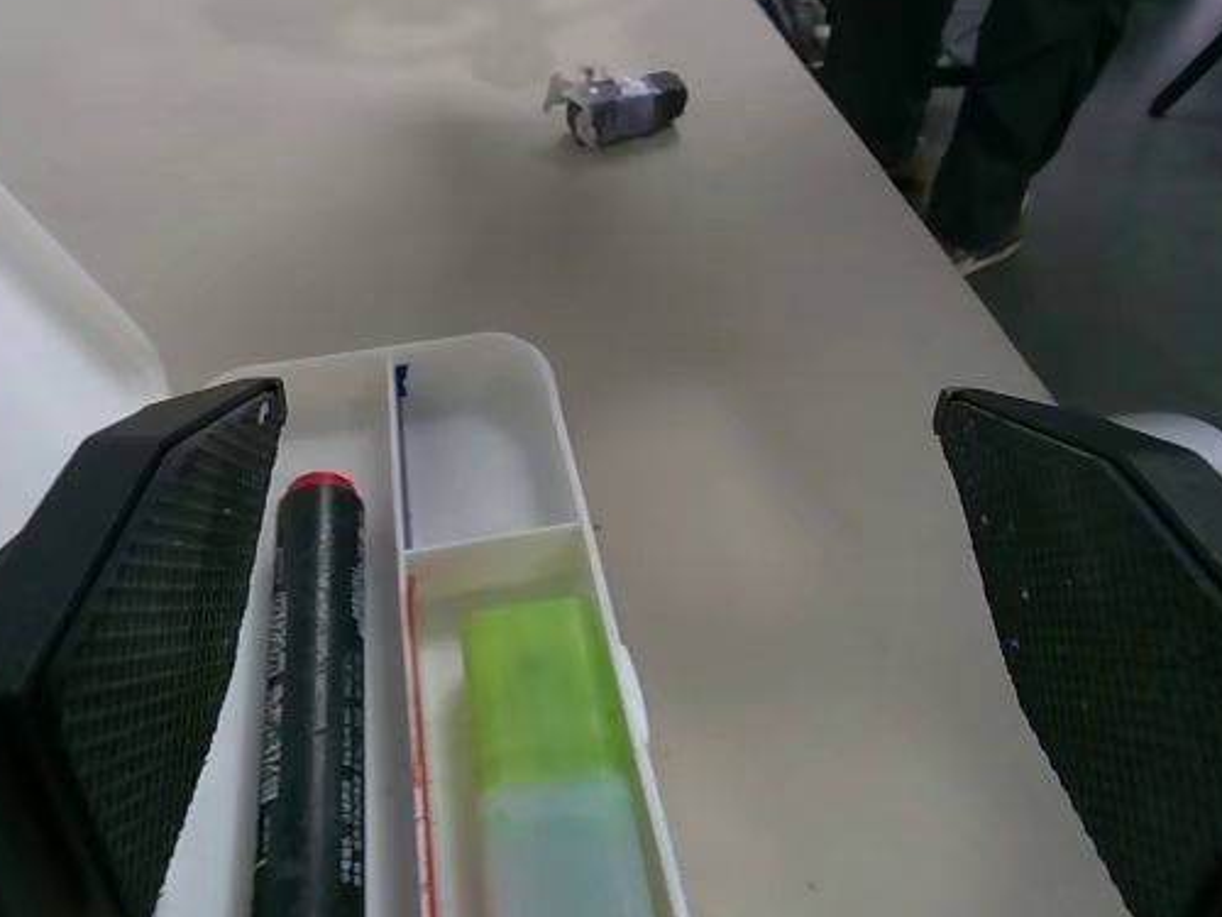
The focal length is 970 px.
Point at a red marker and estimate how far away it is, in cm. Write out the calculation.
Pixel: (323, 717)
Opposite edges: (265, 705), (362, 705)
Apparent size = 362 − 265 = 97 px
True size ≈ 1.9 cm
Distance = focal length × true size / apparent size = 970 × 1.9 / 97 = 19.0 cm
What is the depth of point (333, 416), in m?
0.24
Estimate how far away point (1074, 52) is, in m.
0.99
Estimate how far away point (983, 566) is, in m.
0.09
